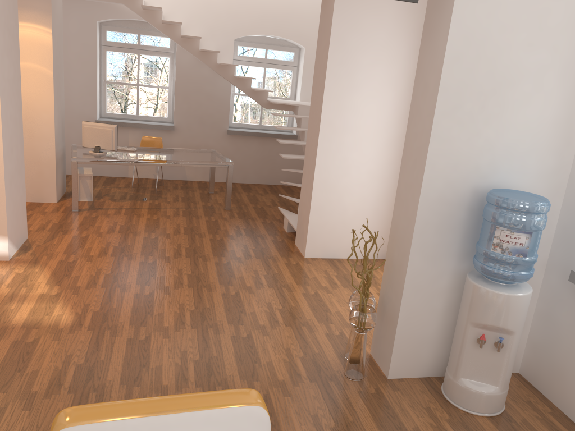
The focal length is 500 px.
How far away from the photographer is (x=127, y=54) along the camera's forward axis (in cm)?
1043

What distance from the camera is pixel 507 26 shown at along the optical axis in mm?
3088

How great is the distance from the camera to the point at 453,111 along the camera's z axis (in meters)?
3.17

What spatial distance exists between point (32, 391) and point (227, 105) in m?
6.76

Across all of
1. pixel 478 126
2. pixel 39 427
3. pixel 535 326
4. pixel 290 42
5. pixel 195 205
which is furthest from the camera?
pixel 290 42

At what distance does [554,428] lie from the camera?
130 inches

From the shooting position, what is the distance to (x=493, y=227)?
313 centimetres

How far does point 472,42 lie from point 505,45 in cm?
23

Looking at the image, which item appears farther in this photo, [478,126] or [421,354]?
[421,354]

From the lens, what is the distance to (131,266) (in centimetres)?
518

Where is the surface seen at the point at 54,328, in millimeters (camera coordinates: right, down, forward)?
(-1817, 879, 3886)

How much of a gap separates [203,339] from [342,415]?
1.30 m

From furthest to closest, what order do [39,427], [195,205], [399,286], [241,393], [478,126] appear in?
[195,205] > [399,286] > [478,126] > [39,427] > [241,393]

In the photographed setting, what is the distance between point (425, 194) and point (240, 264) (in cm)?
277

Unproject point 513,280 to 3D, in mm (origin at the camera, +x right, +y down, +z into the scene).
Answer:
(1418, 407, 3124)

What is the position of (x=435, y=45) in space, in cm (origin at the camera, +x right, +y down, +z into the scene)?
(94, -108, 317)

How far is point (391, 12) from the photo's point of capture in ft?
17.5

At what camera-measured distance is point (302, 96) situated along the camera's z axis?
9.36 meters

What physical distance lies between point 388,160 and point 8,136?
13.2 feet

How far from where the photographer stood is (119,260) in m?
5.33

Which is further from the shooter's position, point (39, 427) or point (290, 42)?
point (290, 42)

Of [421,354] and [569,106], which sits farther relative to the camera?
[421,354]

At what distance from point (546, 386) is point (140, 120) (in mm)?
7809
